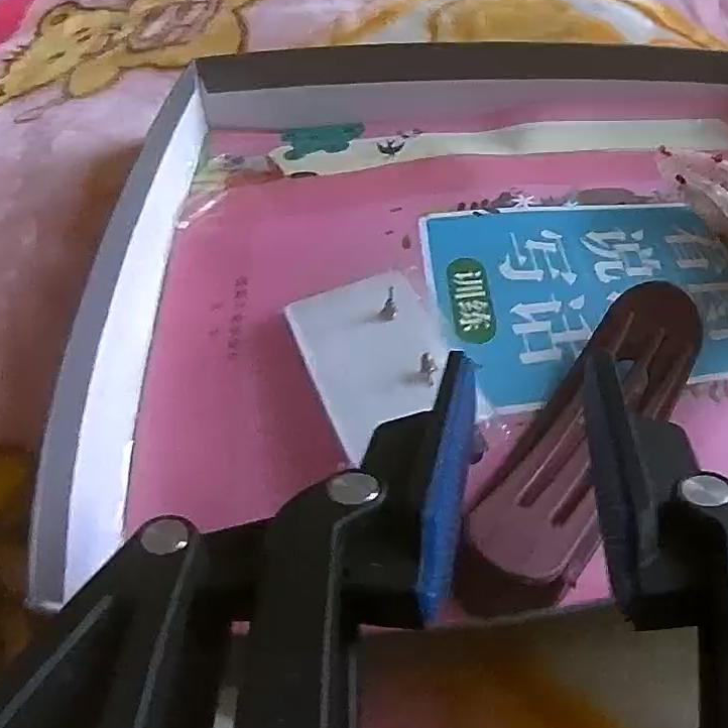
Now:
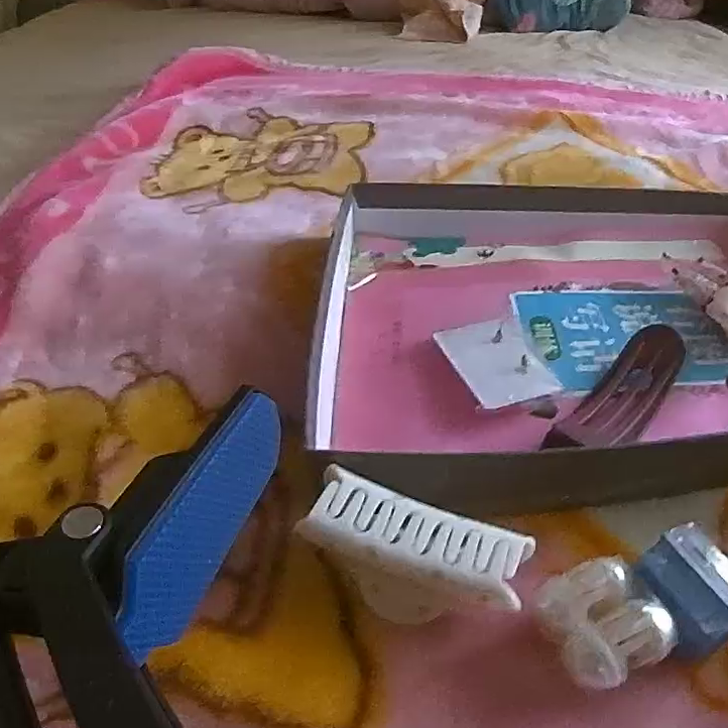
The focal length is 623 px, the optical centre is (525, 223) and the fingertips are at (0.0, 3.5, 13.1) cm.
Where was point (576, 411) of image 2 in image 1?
[516, 459]
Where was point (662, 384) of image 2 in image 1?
[669, 389]
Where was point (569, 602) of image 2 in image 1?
out of view
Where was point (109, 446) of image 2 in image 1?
out of view
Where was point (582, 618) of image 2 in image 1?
out of view
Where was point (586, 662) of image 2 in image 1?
out of view
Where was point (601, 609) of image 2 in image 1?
out of view
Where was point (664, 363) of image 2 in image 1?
[671, 353]
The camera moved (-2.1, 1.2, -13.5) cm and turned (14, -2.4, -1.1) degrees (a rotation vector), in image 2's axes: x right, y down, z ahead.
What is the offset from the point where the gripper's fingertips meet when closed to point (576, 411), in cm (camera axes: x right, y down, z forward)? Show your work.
In image 1: (516, 459)
Lens distortion: small
Corrected for the turn = (516, 459) rotated by (-14, 2.4, 1.1) degrees = (536, 655)
Disparity in y = 655 - 411 = 244 px
Pixels from centre = 655 - 223 = 432 px
Depth = (focal length * move down - pixels from centre * move ahead) / disparity = (623 * 1.2 - 432 * (-13.5)) / 244 = (747.6 - (-5832)) / 244 = 6579.6 / 244 = 27.0 cm
Right of the camera ≈ 2.3 cm
Down from the camera ≈ 8.5 cm
From the fingertips = (right, down, depth) - fingertips = (2.3, 8.5, 27.0) - (0.0, 3.5, 13.1) = (2.3, 5.0, 13.9) cm
If I closed now, would that point be between the fingertips? no
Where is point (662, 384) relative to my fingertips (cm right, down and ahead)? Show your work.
In image 1: (669, 389)
Lens distortion: small
Corrected for the turn = (669, 389) rotated by (-14, 2.4, 1.1) degrees = (708, 574)
Disparity in y = 574 - 384 = 190 px
Pixels from centre = 574 - 223 = 351 px
Depth = (focal length * move down - pixels from centre * move ahead) / disparity = (623 * 1.2 - 351 * (-13.5)) / 190 = (747.6 - (-4738.5)) / 190 = 5486.1 / 190 = 28.9 cm
Right of the camera ≈ 6.7 cm
Down from the camera ≈ 7.8 cm
From the fingertips = (right, down, depth) - fingertips = (6.7, 7.8, 28.9) - (0.0, 3.5, 13.1) = (6.7, 4.3, 15.8) cm
If I closed now, would that point be between the fingertips? no
